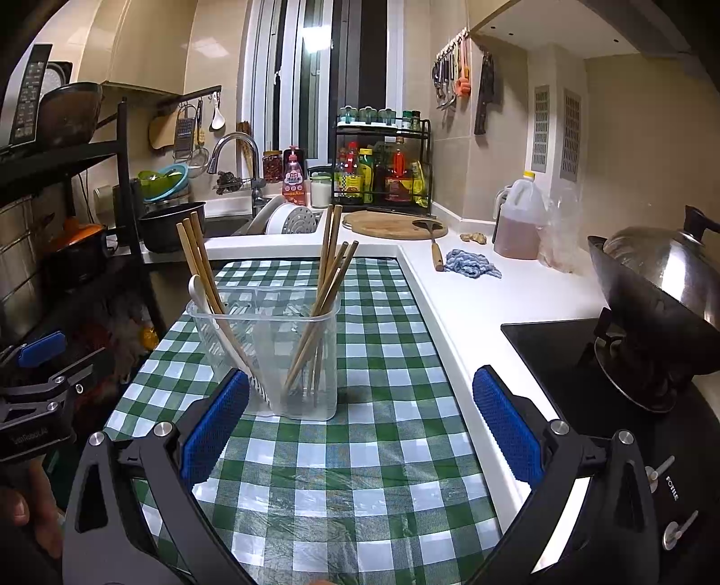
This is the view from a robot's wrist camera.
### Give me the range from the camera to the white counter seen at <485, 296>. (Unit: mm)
478 mm

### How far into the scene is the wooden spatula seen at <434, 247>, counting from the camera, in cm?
64.3 cm

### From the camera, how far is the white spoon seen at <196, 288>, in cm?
23.7 cm

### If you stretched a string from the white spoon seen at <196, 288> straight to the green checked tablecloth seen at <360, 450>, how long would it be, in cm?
24.0 cm

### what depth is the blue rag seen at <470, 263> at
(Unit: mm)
556 mm

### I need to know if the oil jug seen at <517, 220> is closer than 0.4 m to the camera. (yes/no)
no

